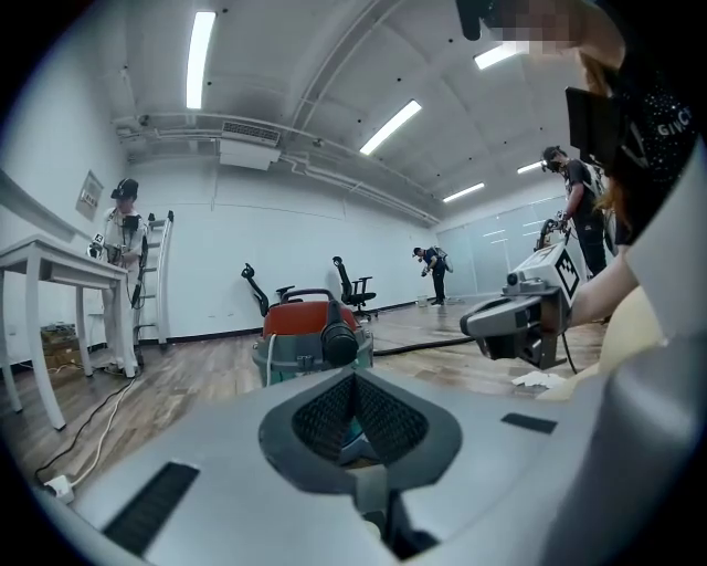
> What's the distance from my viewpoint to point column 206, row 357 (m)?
approximately 1.228 metres
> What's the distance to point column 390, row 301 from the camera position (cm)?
approximately 436.2 centimetres
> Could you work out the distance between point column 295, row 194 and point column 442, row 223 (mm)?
approximately 5201 millimetres
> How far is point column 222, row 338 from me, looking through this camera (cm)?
approximately 212.0 centimetres
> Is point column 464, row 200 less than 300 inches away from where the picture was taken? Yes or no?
yes
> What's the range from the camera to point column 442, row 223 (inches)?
approximately 221.6 inches
